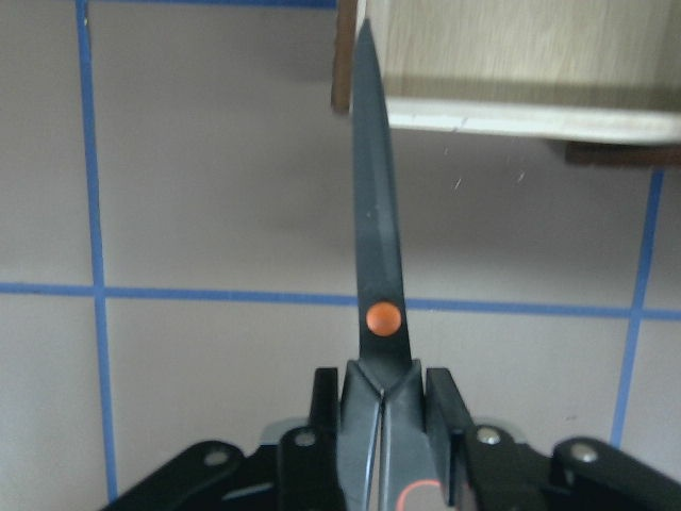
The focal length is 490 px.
> Say the depth of the drawer at x=511, y=112.
(A) 28.4 cm (B) 264.6 cm (C) 59.8 cm (D) 125.8 cm
(A) 28.4 cm
> In this picture, how far from the camera is the surface at x=123, y=213?
(A) 42.4 cm (B) 82.5 cm
(A) 42.4 cm
> What depth does the camera see the scissors at x=378, y=257 at?
(A) 8.4 cm (B) 14.5 cm
(B) 14.5 cm
> Is the surface at x=81, y=349 more distant from the camera than 110 cm?
(A) No (B) Yes
(A) No
> Along the viewing direction, how far away is the surface at x=416, y=326?
(A) 30.1 cm (B) 43.4 cm (C) 62.7 cm (D) 90.5 cm
(B) 43.4 cm
> Less than 80 cm from the camera: is that where the surface at x=39, y=372 is?
(A) No (B) Yes
(B) Yes
> distance from camera to the surface at x=289, y=361?
(A) 65.6 cm (B) 29.6 cm (C) 44.1 cm
(C) 44.1 cm
> does the surface at x=20, y=378 sit further than 30 cm away from the lens
(A) No (B) Yes
(B) Yes
